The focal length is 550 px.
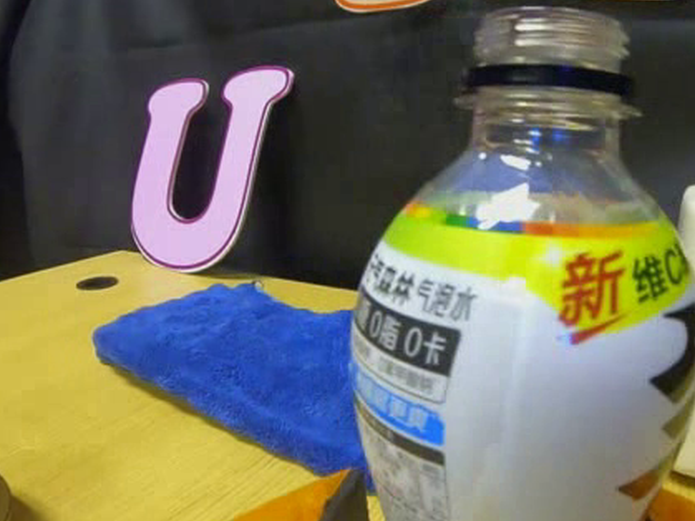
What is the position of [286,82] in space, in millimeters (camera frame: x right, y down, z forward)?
(-97, -274, 704)

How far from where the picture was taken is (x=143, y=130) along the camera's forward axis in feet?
2.79

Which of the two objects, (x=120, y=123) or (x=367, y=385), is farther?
(x=120, y=123)

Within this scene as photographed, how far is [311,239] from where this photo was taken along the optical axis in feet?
2.59

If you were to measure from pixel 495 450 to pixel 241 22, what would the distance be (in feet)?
2.62

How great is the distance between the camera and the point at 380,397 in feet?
0.29

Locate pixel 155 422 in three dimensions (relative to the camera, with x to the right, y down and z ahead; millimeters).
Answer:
(-147, 128, 357)

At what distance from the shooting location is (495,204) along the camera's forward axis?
82 mm

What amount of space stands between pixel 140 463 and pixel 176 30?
2.417ft

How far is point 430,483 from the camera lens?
0.09 meters

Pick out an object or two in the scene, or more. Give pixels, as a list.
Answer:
- water bottle (523, 379)

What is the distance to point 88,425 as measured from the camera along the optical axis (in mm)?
348

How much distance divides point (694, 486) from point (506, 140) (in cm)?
28.2

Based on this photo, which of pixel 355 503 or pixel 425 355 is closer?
pixel 425 355

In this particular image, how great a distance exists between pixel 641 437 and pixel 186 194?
85.9cm

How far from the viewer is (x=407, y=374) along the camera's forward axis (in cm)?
8.4

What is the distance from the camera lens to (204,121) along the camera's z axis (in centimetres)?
80.2

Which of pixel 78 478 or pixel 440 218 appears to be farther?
pixel 78 478
